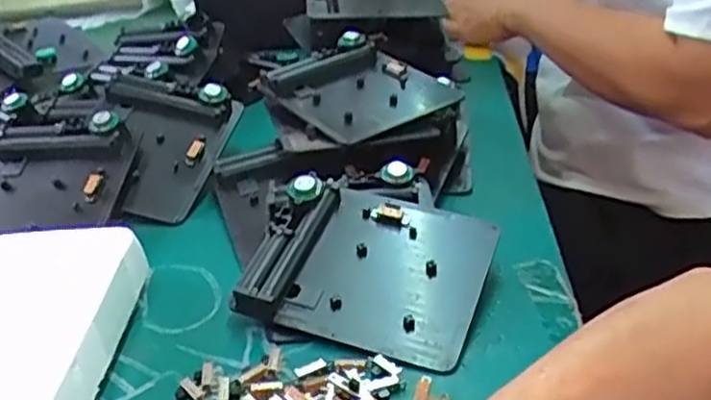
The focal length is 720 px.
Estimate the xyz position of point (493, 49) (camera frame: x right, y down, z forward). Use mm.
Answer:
(161, -176, 839)

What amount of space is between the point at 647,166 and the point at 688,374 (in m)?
0.527

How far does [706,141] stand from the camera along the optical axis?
0.691 metres

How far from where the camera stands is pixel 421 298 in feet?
1.321

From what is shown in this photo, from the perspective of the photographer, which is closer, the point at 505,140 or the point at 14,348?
the point at 14,348

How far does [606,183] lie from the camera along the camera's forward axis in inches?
31.04

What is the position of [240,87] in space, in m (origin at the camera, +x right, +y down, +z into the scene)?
(-0.114, -0.111, 0.711)

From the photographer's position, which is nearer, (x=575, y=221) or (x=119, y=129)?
(x=119, y=129)

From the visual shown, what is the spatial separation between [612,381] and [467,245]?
0.575 ft

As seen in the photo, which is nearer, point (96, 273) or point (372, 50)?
point (96, 273)

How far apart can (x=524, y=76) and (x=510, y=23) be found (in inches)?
3.83

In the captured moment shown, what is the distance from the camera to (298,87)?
0.569 m

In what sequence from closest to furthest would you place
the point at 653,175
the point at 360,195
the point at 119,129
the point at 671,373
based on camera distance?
the point at 671,373
the point at 360,195
the point at 119,129
the point at 653,175

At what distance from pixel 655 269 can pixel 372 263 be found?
1.666 ft

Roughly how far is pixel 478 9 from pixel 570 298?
49.1cm

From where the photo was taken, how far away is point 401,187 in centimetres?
47.5

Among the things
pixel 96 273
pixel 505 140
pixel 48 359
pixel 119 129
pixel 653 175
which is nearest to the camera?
pixel 48 359

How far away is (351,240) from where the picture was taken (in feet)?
1.442

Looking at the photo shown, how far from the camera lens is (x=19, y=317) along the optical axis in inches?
15.25

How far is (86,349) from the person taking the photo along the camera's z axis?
1.148 feet

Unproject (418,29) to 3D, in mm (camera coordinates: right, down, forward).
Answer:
(64, -173, 727)

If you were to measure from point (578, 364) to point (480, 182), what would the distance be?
0.919ft

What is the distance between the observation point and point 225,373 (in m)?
0.376
